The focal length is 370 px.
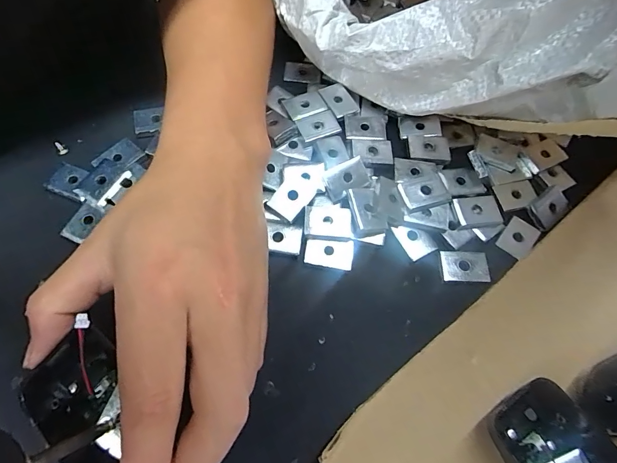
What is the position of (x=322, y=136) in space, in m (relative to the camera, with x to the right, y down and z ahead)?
(0.010, -0.064, 0.249)

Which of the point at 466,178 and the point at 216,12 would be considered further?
the point at 466,178

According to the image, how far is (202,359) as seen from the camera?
137 mm

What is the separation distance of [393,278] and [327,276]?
0.129ft

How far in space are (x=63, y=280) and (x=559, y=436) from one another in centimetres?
24.0

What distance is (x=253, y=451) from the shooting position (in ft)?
0.597

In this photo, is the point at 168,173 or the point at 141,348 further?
the point at 168,173

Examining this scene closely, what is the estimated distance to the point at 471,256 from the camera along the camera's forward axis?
22.5 centimetres

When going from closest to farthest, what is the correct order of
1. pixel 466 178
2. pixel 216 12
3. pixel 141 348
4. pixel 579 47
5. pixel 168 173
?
pixel 141 348 → pixel 168 173 → pixel 579 47 → pixel 216 12 → pixel 466 178

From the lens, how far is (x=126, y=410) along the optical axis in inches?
4.94

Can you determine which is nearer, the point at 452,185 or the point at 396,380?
the point at 396,380

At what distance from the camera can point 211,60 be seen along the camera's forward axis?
0.203m

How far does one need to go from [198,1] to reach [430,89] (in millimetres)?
151

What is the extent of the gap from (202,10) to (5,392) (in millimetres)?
228

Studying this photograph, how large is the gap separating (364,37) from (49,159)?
21.2cm

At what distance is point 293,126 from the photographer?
0.251 m

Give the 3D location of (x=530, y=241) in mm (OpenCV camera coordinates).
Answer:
(137, 6, 232)

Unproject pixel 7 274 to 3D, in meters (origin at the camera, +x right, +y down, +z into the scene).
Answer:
(-0.166, 0.024, 0.205)

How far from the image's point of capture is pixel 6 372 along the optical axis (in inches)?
7.30

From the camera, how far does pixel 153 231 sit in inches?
5.65

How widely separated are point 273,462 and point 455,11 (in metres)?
0.263

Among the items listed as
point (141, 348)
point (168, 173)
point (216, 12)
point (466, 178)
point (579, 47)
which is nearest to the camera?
point (141, 348)

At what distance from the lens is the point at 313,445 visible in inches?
7.21
